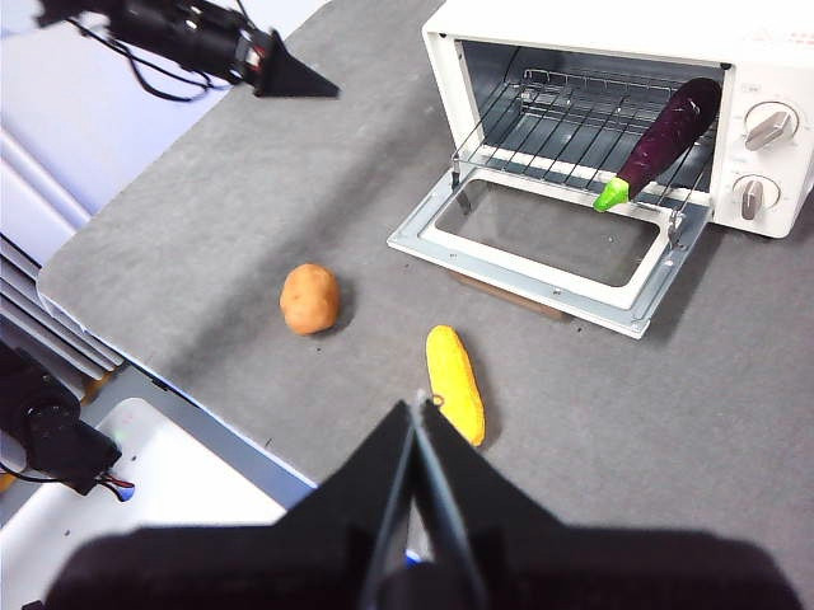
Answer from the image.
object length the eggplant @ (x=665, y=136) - 0.139 m
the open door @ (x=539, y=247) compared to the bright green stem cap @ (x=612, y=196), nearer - The bright green stem cap
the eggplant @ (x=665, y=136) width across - 0.036 m
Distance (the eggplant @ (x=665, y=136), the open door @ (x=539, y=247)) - 0.171 m
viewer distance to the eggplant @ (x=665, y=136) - 0.511 m
